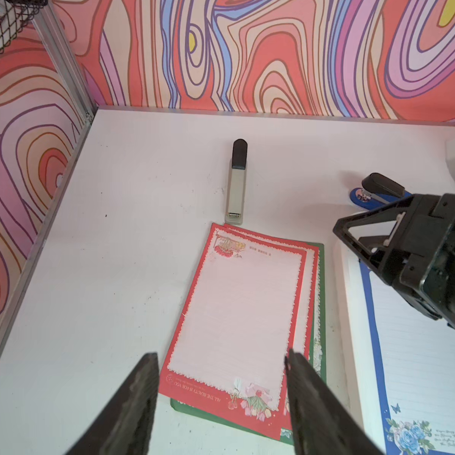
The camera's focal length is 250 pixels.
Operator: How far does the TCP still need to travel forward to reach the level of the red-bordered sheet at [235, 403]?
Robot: Approx. 137 mm
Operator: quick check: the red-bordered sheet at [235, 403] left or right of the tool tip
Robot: Right
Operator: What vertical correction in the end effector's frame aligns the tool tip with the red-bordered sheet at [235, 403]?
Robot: Down 262 mm
